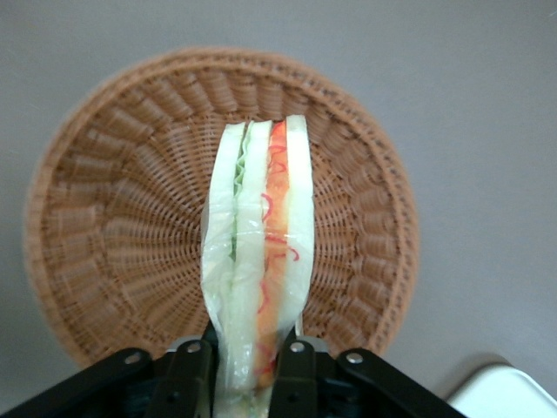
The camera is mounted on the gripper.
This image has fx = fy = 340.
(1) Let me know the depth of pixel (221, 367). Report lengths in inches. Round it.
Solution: 5 inches
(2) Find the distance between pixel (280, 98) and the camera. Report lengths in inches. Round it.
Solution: 10 inches
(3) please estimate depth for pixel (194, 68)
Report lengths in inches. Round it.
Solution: 9 inches
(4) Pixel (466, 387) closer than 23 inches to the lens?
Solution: yes
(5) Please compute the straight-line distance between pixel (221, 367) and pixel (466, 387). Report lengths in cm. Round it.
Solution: 31 centimetres
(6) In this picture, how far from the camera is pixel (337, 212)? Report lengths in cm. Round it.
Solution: 29 centimetres
